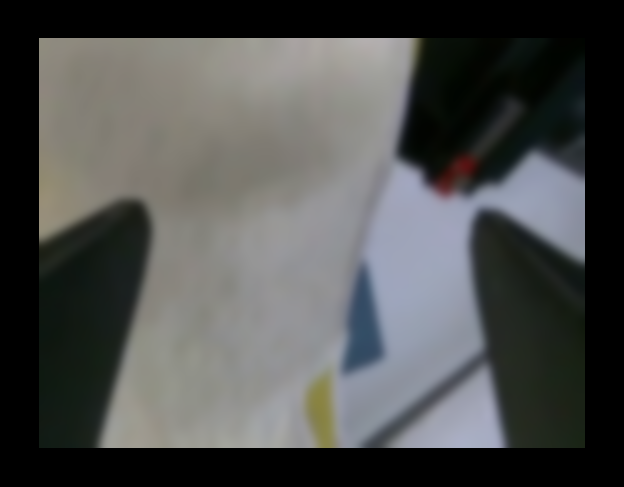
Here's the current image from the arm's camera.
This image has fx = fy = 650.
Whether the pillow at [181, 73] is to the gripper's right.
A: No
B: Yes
A: No
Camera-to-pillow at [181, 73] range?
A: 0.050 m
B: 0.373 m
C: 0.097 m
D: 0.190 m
D: 0.190 m
